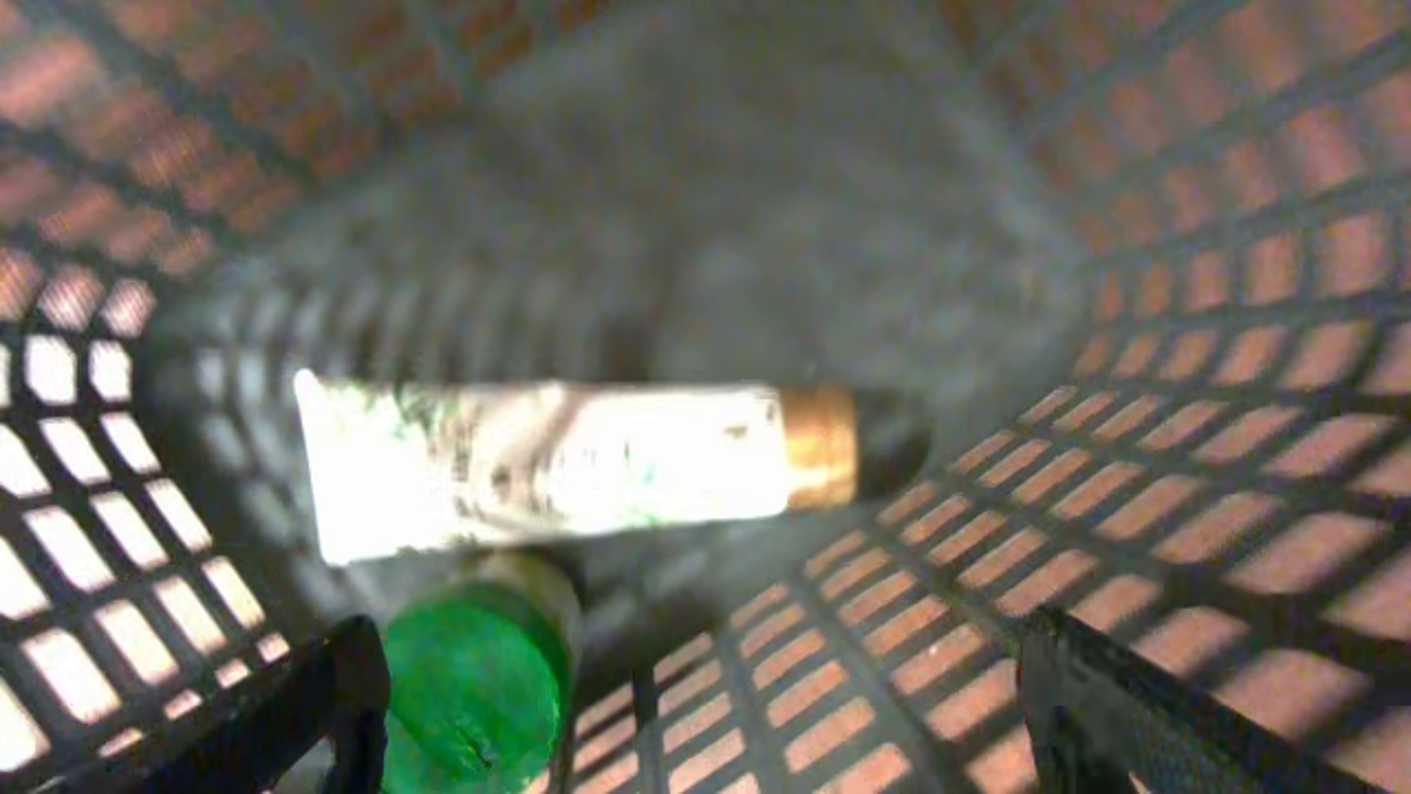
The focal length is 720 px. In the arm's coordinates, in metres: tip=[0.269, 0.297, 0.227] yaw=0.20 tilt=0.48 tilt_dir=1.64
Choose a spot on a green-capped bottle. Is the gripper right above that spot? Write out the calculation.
Green-capped bottle: at (481, 640)
Going straight down, the gripper lands at: (671, 499)
Offset right in the image ≈ -0.058 m
Offset up in the image ≈ -0.038 m
Image right, in the arm's axes = (cos(yaw), sin(yaw)) = (cos(0.20), sin(0.20)) = (0.980, 0.199)
Image up, in the arm's axes = (-sin(yaw), cos(yaw)) = (-0.199, 0.980)
Move = offset right × image right + offset up × image up = -0.058 × (0.980, 0.199) + (-0.038) × (-0.199, 0.980) = (-0.049, -0.049) m
Goal = tip + move = (0.269, 0.297) + (-0.049, -0.049) = (0.220, 0.248) m
Distance to move = √((-0.049)² + (-0.049)²) = 0.069 m
Lined up (within 0.02 m)? 0.069 ≥ 0.02, so no
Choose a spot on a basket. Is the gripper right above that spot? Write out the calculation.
Basket: at (1138, 283)
Going straight down, the gripper lands at: (671, 499)
Offset right in the image ≈ 0.182 m
Offset up in the image ≈ 0.083 m
Image right, in the arm's axes = (cos(yaw), sin(yaw)) = (cos(0.20), sin(0.20)) = (0.980, 0.199)
Image up, in the arm's axes = (-sin(yaw), cos(yaw)) = (-0.199, 0.980)
Move = offset right × image right + offset up × image up = 0.182 × (0.980, 0.199) + 0.083 × (-0.199, 0.980) = (0.162, 0.118) m
Goal = tip + move = (0.269, 0.297) + (0.162, 0.118) = (0.431, 0.415) m
Distance to move = √(0.162² + 0.118²) = 0.200 m
Lined up (within 0.02 m)? 0.200 ≥ 0.02, so no
